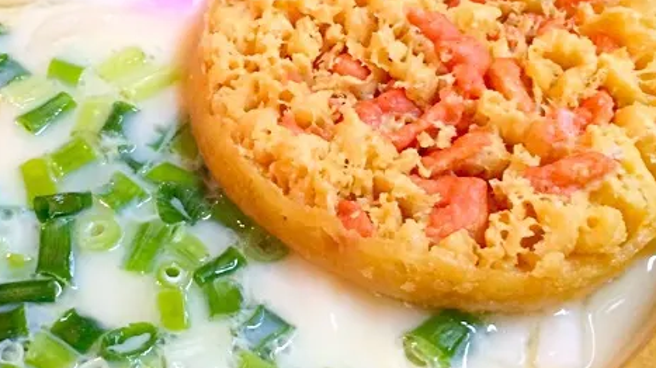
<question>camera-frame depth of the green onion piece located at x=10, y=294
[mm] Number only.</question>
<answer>256</answer>
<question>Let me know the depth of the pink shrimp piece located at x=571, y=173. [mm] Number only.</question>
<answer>253</answer>
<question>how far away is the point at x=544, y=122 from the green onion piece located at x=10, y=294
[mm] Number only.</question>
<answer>90</answer>
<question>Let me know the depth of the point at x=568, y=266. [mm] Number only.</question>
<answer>248</answer>
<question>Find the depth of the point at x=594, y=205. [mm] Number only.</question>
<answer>251</answer>
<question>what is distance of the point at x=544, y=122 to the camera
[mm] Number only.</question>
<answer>259</answer>
